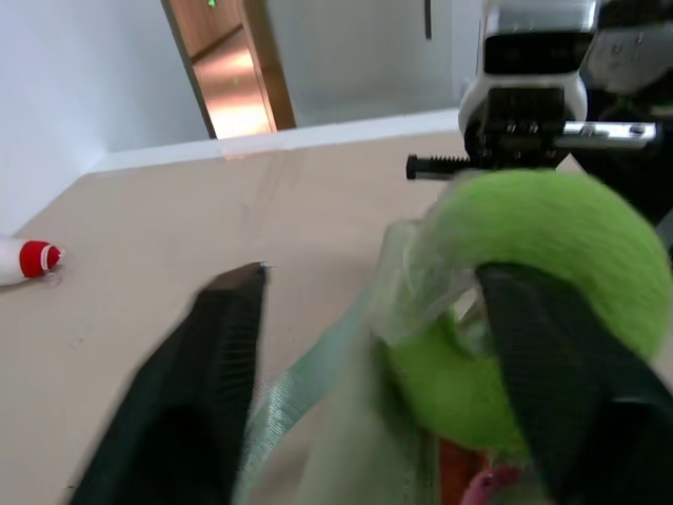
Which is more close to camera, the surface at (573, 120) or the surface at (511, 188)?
surface at (511, 188)
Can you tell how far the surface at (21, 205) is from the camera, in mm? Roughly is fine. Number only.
603
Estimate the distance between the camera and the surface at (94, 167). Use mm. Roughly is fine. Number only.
754
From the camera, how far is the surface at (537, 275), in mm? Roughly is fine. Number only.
85
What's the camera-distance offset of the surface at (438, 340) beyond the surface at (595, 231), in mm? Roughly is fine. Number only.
31
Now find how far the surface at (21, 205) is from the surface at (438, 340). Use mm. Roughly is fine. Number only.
701
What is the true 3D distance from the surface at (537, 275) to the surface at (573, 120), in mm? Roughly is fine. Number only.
164
